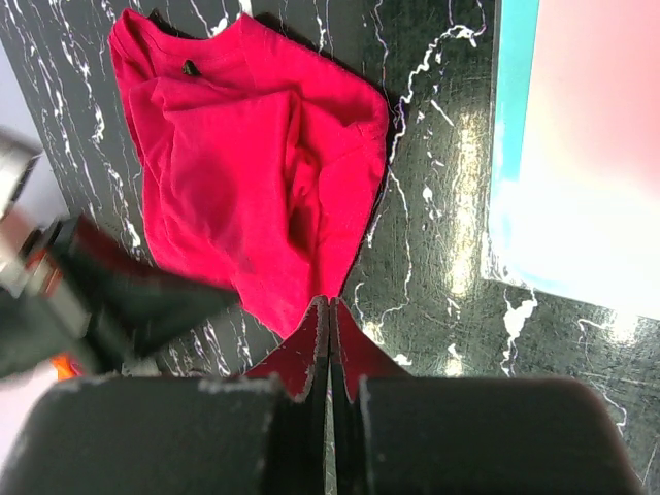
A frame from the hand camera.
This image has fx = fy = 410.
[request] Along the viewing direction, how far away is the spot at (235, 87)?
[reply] Close to 27.9cm.
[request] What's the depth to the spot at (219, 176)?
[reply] The depth is 29.7cm.
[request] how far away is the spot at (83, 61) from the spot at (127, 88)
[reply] Straight line: 12.7cm.
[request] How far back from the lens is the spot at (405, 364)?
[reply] About 29.6cm.
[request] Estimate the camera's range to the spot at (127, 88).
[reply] 35.6cm or so.
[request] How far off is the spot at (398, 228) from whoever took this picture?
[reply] 25.0cm from the camera.
